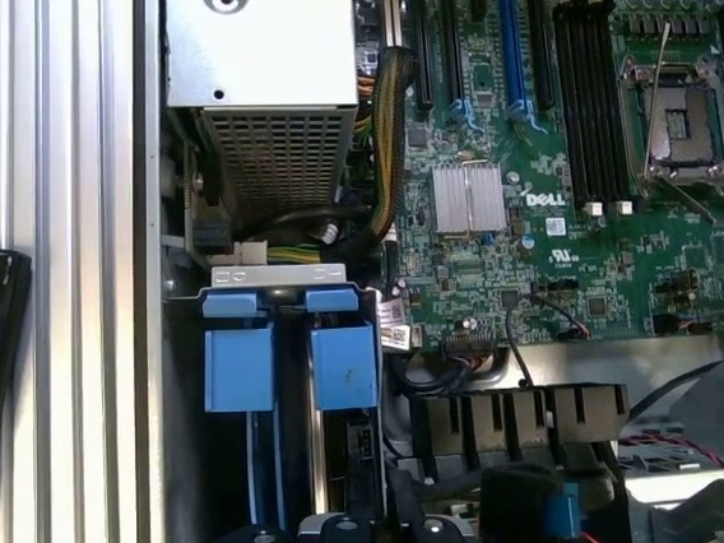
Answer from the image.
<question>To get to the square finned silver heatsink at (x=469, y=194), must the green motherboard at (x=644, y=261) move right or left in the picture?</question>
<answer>left</answer>
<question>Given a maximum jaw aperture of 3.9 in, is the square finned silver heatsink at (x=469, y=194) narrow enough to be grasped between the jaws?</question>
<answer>yes</answer>
